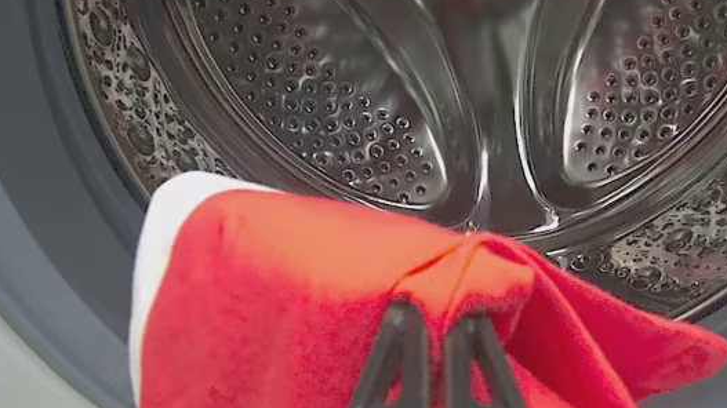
distance from camera to the spot at (72,181)?
approximately 234 millimeters
how far away is the spot at (18,342) from the camera in this shot
approximately 245 millimeters
The spot at (64,348) — depth?
approximately 238 millimeters
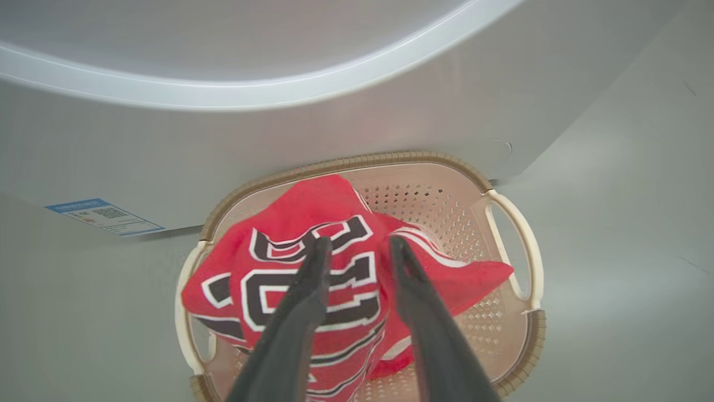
distance from camera to the blue label near (103,214)?
approximately 300 millimeters
how far away is the spot at (557,322) from the camera in this shot
approximately 392 millimeters
The spot at (235,201) — depth?
approximately 277 millimeters
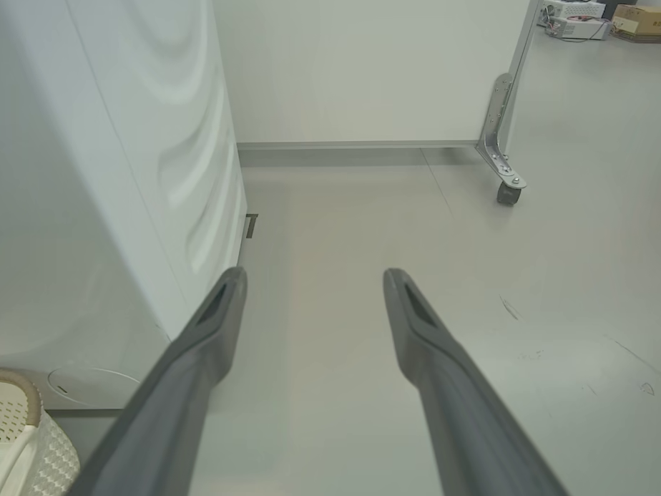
distance from camera to the caster wheel near (506,194)?
approximately 822 millimeters
how far away is the cardboard box near (659,21) from the camera in this shot
approximately 2155 millimeters
The spot at (296,300) — depth?
approximately 607 millimeters
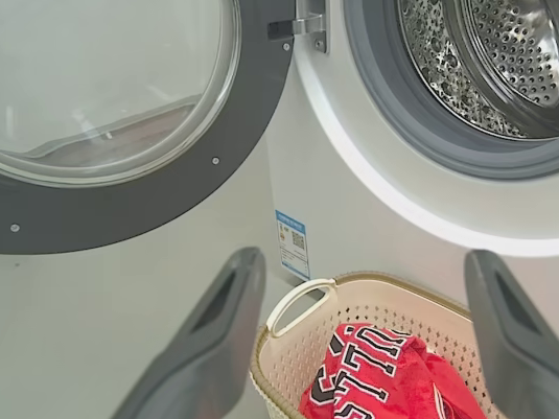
distance from camera to the spot at (228,29)?
approximately 528 millimeters
how far away is the spot at (176,138) from the camera in this shot
approximately 542 millimeters
The spot at (105,312) — depth?
approximately 853 millimeters
